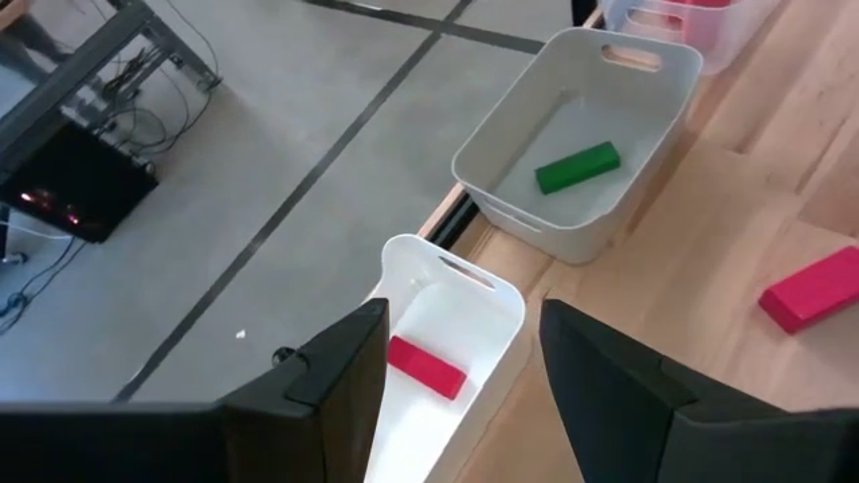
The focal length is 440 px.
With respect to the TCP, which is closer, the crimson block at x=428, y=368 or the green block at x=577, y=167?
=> crimson block
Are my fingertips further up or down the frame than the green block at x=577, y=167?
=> down
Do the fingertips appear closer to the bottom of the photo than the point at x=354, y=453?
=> no
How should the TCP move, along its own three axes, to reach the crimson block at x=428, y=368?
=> 1.4 cm to the left, 17.4 cm down and 22.2 cm forward
